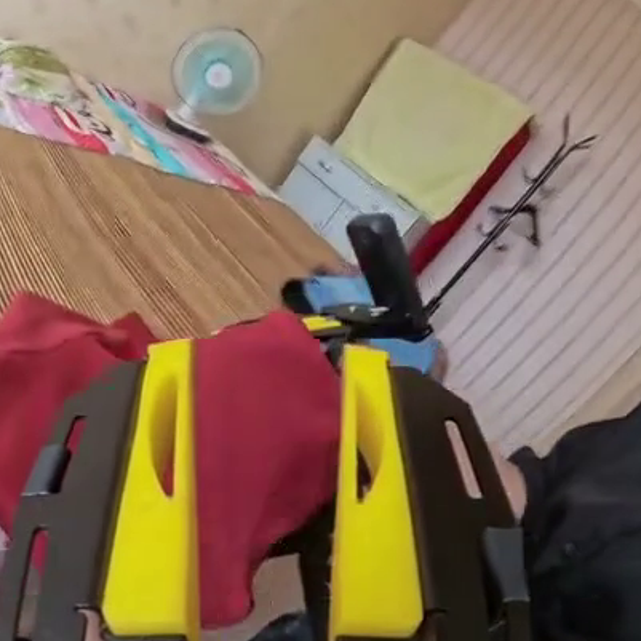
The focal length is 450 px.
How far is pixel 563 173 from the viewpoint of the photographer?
2546 mm

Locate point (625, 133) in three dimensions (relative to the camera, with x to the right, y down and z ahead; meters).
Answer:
(1.929, -1.188, 2.363)

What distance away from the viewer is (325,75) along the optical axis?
8.207 ft

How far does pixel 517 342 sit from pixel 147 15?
2.696m

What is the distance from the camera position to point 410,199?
267.4 cm

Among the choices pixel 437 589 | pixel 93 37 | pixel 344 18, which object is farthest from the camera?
pixel 344 18

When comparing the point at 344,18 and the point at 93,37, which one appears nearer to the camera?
the point at 93,37

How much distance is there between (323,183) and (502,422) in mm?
1941

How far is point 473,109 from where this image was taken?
8.239 ft

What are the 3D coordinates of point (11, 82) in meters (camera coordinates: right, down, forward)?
(-0.941, -0.775, 1.097)

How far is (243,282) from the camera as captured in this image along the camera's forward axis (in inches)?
39.59

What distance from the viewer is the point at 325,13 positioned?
7.139 feet

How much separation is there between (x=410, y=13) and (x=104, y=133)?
90.13 inches

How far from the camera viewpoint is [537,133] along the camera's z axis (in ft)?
8.509

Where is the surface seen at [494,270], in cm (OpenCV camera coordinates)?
(111.0, -32.3, 276.5)

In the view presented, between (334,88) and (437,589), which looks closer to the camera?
(437,589)

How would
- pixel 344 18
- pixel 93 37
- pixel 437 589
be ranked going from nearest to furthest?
pixel 437 589
pixel 93 37
pixel 344 18

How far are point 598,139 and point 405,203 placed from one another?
134.8 centimetres

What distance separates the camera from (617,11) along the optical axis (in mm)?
2293

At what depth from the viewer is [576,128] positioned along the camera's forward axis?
2.493 m

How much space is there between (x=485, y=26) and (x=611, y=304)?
2033 millimetres

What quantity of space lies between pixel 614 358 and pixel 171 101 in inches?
113.53

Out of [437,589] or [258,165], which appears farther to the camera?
[258,165]
